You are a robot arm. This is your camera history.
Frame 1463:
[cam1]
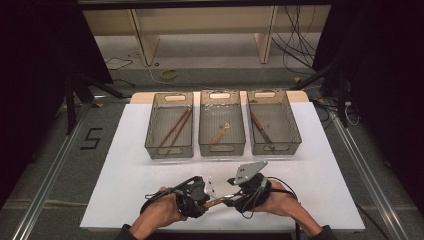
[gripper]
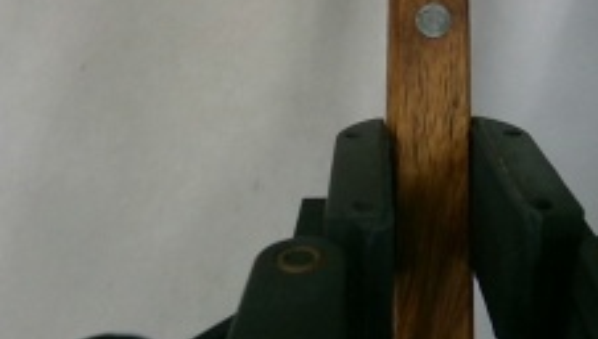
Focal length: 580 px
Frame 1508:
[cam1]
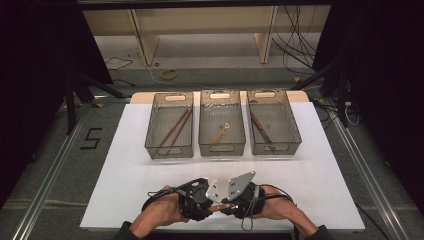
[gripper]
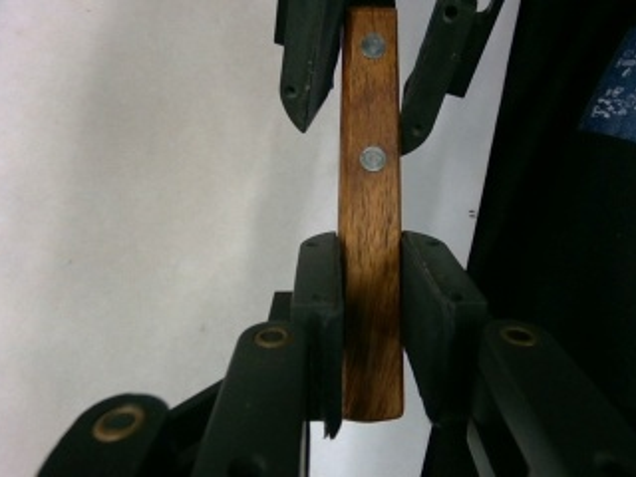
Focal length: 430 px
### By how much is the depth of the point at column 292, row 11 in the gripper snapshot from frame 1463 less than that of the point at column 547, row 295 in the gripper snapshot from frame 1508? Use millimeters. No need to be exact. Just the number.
23

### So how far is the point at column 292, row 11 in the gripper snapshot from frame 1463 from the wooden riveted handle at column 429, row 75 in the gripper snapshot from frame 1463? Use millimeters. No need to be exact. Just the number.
74

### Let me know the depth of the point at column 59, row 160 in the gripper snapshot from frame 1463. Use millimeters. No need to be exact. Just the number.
162

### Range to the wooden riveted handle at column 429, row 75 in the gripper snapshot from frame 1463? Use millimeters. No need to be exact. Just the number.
82

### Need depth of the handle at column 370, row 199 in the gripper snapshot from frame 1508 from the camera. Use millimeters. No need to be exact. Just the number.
86

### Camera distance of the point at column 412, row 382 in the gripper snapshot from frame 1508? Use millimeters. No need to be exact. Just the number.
156

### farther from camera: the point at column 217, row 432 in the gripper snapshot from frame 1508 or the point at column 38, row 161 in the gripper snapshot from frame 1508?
point at column 38, row 161 in the gripper snapshot from frame 1508

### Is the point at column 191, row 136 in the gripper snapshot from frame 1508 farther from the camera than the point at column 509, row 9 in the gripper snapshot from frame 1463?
Yes

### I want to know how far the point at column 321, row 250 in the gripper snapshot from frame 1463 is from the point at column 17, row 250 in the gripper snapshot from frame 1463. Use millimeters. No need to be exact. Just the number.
124

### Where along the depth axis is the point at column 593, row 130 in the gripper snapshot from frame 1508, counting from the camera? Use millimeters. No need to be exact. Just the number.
174

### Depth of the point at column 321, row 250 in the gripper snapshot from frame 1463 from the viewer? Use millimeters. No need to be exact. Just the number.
68

